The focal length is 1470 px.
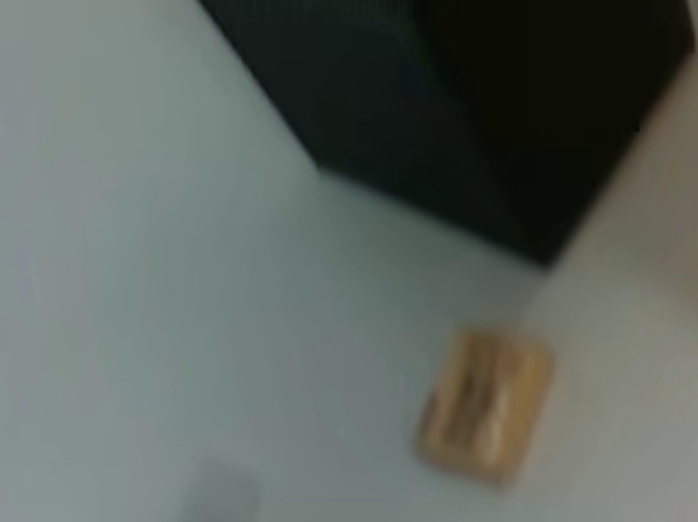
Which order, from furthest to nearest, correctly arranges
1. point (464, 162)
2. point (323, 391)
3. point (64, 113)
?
point (64, 113) > point (323, 391) > point (464, 162)

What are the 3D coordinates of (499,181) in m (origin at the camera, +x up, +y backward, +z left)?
(0.017, -0.308, -0.031)

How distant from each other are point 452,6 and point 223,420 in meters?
0.133

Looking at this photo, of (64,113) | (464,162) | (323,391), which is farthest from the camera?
(64,113)

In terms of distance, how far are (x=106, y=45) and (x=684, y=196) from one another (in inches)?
6.89

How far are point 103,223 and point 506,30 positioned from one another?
0.494ft

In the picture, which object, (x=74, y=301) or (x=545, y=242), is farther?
(x=74, y=301)

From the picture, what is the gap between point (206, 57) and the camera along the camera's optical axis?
409 millimetres

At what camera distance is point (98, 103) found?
41.3 centimetres

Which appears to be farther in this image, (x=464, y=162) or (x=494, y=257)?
(x=494, y=257)

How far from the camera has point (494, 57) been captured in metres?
0.282

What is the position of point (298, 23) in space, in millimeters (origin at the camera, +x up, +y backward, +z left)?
(47, -290, 10)

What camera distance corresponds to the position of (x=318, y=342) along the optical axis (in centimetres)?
35.5

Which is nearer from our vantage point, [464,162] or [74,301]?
[464,162]

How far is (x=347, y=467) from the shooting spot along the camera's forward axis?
1.106 ft

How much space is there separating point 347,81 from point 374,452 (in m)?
0.087

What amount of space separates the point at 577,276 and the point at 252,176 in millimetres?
93

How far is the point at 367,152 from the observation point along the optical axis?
0.341m

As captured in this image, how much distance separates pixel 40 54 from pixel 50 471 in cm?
13.2

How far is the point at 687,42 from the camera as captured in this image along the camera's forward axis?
1.146 ft

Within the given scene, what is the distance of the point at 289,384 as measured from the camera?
1.155 feet

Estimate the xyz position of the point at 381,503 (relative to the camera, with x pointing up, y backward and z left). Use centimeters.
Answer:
(-5.4, -33.0, -0.7)

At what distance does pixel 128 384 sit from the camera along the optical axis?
0.367 meters
